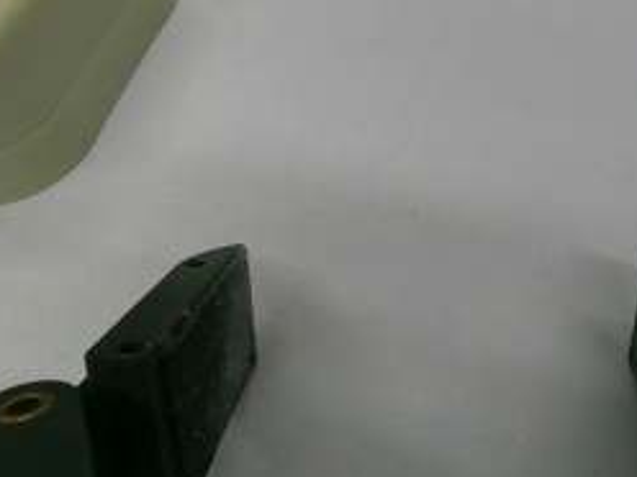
depth at the spot at pixel (62, 167) (inches): 5.2
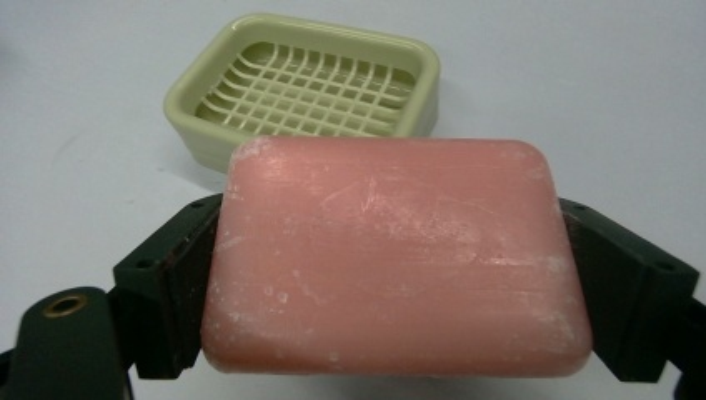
depth at the spot at pixel (267, 340) (inches): 2.5
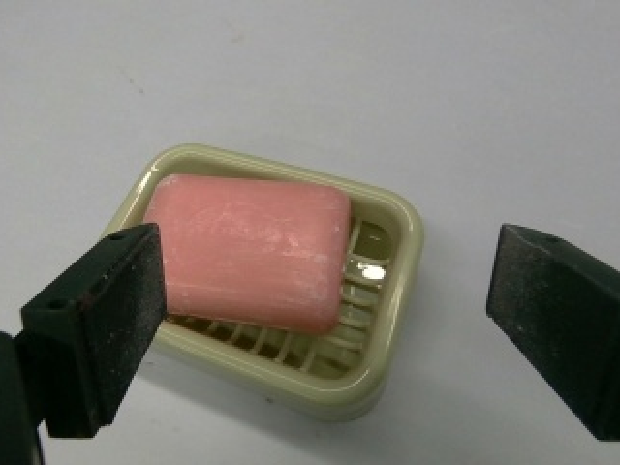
depth at the pink soap bar @ (256, 252) (inches): 5.6
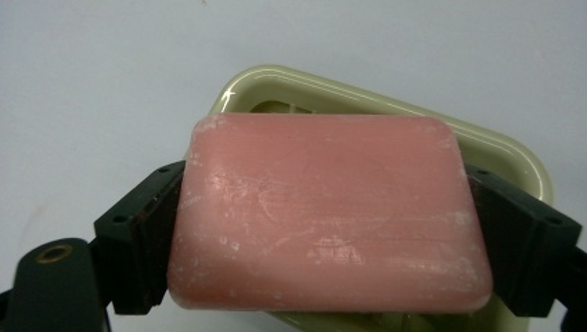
depth at the cream soap dish @ (396, 104) (inches): 4.5
